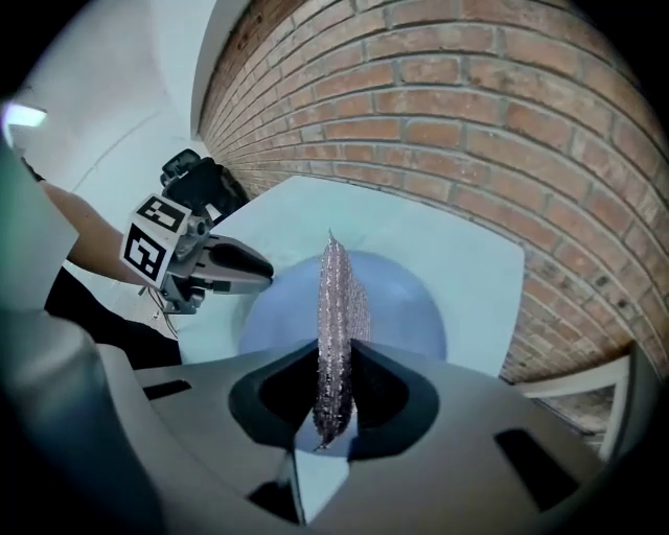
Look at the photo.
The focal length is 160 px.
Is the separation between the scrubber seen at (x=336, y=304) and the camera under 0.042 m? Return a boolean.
False
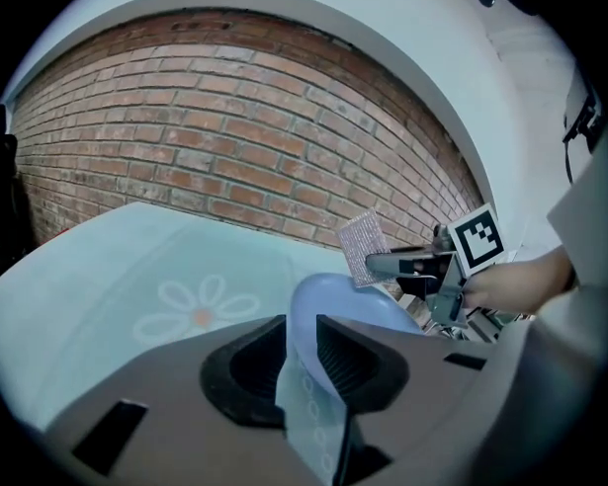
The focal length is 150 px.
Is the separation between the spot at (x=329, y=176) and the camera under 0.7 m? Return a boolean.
True
